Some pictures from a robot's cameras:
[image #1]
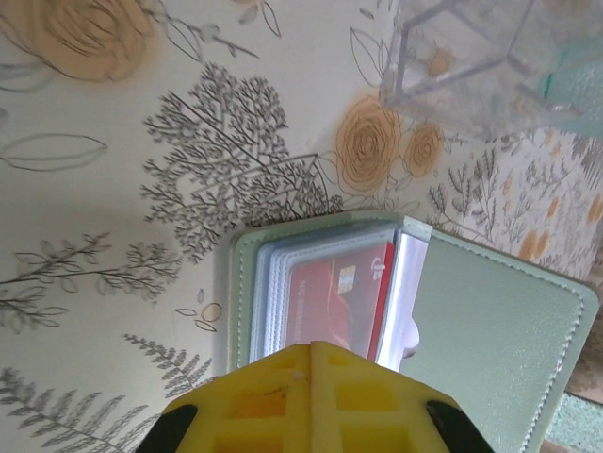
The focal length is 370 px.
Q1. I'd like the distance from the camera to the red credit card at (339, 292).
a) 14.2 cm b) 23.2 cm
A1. a

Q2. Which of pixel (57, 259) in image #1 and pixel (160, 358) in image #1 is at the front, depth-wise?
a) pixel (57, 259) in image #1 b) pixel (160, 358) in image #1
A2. a

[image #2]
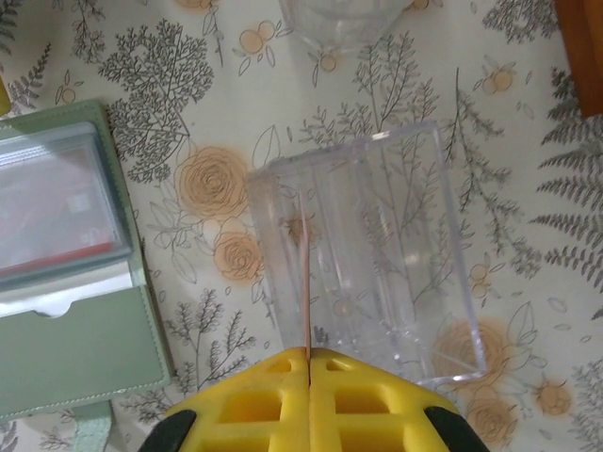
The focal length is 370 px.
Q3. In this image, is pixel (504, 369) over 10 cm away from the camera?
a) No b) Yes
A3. b

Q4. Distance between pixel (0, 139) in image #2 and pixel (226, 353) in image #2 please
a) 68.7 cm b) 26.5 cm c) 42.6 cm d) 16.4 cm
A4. d

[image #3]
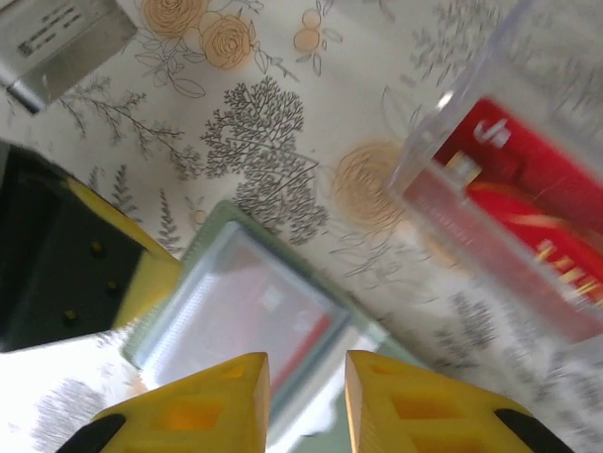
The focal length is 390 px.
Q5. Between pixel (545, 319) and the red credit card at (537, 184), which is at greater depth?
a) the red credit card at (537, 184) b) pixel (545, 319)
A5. b

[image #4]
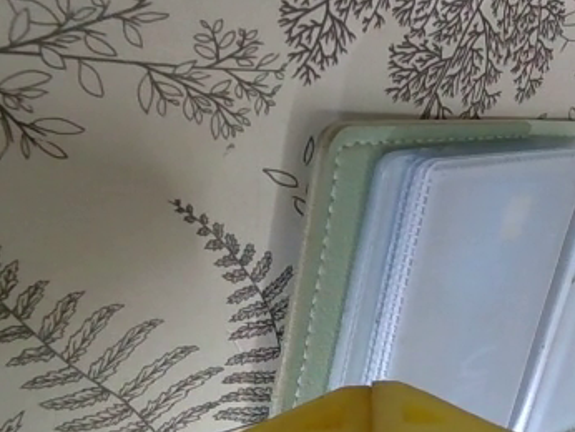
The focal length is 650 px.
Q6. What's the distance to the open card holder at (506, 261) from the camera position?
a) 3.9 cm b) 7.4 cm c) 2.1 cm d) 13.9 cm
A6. d

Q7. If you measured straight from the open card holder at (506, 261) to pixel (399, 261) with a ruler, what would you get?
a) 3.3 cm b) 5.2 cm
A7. a

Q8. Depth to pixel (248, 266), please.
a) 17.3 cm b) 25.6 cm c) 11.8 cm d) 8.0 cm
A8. c

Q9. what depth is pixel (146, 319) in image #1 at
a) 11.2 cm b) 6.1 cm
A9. a

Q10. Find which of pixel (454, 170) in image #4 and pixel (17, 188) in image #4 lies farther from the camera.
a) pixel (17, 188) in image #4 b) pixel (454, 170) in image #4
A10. b

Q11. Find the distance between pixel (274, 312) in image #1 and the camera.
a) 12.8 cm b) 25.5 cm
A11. a

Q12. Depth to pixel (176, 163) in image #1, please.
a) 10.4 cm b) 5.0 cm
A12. a

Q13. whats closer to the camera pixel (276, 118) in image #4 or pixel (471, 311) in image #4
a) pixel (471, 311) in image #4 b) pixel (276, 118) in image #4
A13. b

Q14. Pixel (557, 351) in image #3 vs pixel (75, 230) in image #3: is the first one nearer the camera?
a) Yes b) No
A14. b

